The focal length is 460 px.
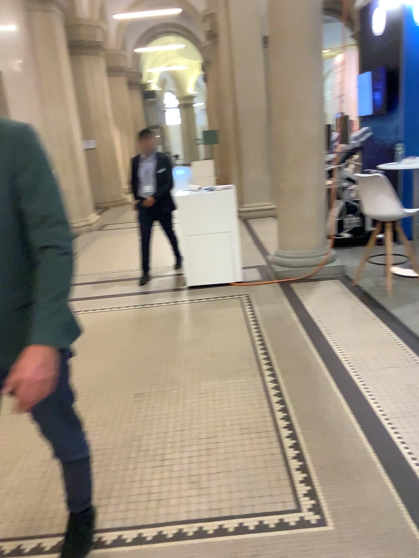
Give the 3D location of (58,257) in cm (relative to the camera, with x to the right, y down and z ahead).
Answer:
(-42, -6, 128)

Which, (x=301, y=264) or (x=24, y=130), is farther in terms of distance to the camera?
(x=301, y=264)

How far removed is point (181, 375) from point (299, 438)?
1.01 m

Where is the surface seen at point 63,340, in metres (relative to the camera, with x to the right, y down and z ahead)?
(-0.40, 0.17, 1.25)

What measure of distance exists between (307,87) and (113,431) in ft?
11.9

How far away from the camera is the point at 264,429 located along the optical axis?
2.42 metres

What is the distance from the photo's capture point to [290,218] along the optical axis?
15.9 ft

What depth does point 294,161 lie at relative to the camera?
15.2ft

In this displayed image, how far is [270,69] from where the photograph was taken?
451cm

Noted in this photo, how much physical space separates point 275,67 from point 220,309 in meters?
2.39

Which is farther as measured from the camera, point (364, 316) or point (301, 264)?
point (301, 264)

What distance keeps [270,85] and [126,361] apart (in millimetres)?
3030

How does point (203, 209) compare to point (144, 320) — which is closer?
point (144, 320)

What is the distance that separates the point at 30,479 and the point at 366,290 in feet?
10.6

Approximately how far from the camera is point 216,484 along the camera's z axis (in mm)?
2068

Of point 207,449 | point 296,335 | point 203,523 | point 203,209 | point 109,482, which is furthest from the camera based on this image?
point 203,209

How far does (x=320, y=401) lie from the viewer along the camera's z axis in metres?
2.61

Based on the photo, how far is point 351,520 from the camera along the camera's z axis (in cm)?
180

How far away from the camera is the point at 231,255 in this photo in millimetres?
4859

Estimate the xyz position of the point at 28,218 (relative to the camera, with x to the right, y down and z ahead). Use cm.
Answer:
(-52, -17, 132)

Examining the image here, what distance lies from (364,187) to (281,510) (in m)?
3.10

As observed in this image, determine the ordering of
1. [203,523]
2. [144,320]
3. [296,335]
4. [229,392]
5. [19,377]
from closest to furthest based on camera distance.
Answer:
[19,377], [203,523], [229,392], [296,335], [144,320]

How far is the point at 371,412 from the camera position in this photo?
2.46 meters
